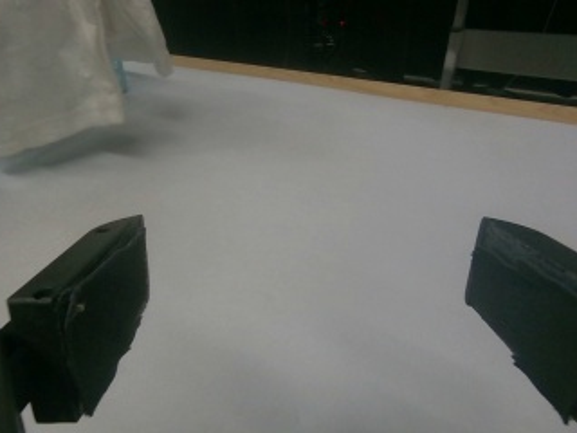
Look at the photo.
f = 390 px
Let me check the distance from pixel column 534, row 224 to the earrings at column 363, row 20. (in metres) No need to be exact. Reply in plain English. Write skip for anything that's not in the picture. skip
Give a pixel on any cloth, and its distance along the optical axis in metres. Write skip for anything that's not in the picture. column 31, row 62, 0.30 metres
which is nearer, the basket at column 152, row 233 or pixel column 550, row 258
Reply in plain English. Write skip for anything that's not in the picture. skip
